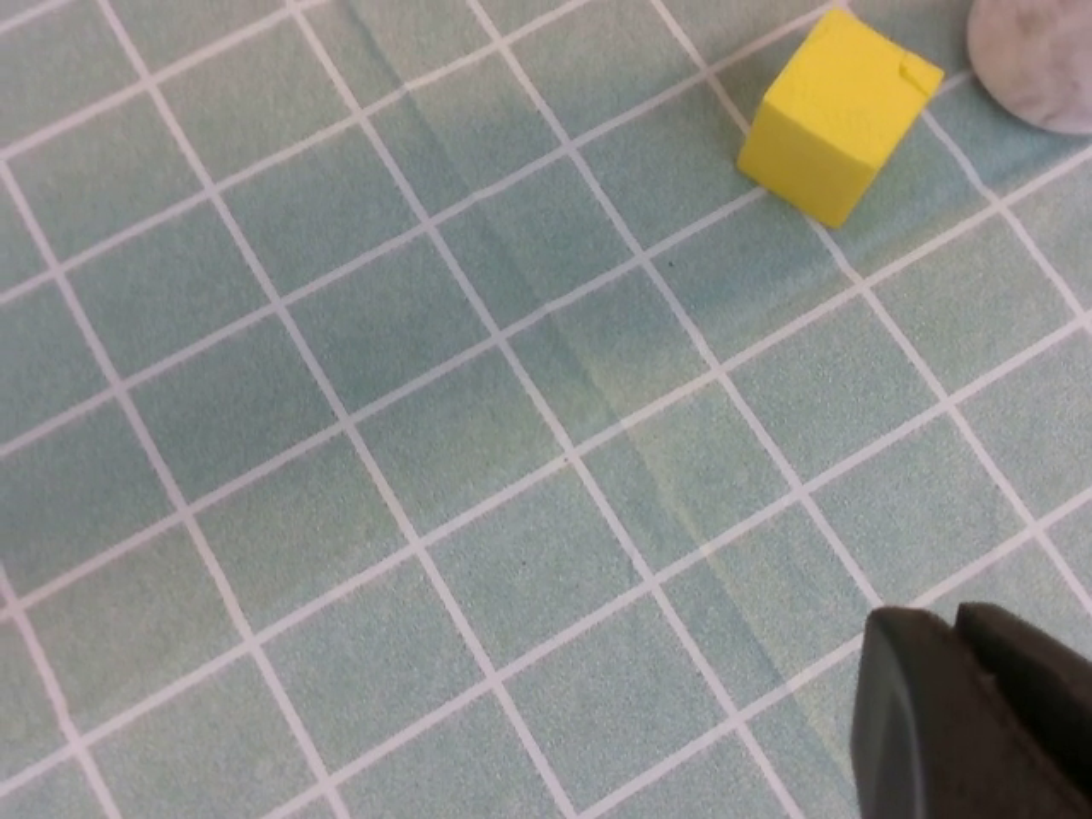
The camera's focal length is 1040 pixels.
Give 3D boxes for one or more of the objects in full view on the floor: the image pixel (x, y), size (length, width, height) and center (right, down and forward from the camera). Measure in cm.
yellow cube: [826, 127]; [3.7, 3.5, 3.6]; [7.9, -7.7, 28.8] cm

